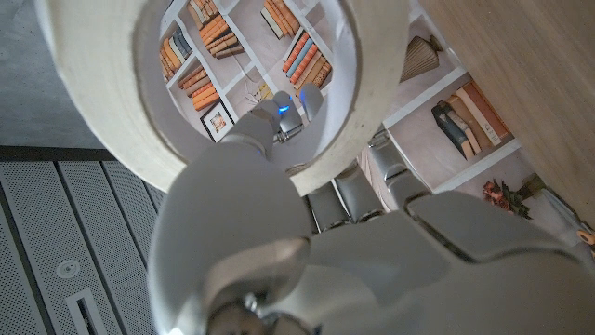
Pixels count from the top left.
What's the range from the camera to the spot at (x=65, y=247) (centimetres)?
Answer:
Maybe 90.7 cm.
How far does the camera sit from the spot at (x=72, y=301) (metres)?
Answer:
About 0.858 m.
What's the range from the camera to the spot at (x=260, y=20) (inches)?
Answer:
The spot at (x=260, y=20) sits about 22.1 in away.
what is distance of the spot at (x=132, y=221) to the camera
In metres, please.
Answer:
The camera is 1.163 m from the spot at (x=132, y=221).
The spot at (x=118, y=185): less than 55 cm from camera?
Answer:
No
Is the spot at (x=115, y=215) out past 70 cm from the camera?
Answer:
Yes
